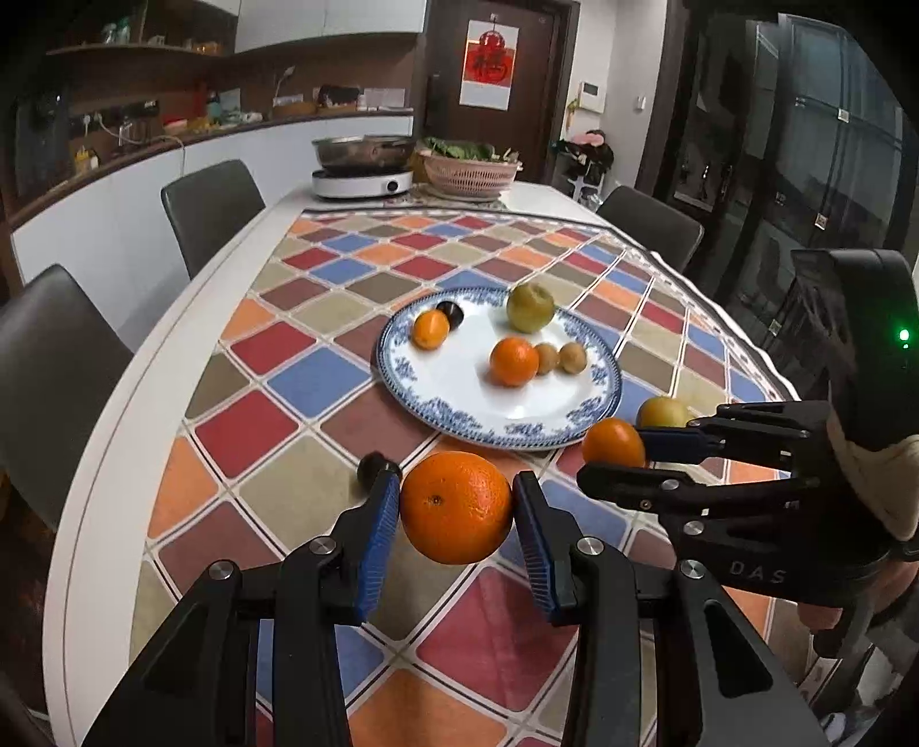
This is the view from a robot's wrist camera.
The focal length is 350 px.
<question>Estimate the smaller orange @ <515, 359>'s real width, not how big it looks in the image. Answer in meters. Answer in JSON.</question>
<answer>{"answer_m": 0.039}</answer>
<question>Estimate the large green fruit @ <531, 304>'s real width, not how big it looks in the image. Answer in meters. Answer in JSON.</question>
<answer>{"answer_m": 0.047}</answer>
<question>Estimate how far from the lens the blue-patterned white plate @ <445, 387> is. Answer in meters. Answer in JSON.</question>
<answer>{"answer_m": 0.279}</answer>
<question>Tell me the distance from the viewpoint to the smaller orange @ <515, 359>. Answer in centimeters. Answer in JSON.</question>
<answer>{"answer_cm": 27.1}</answer>
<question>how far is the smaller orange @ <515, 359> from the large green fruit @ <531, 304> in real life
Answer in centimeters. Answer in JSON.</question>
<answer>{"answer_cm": 8.0}</answer>
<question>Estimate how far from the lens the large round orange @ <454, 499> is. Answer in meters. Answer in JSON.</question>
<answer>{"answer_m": 0.108}</answer>
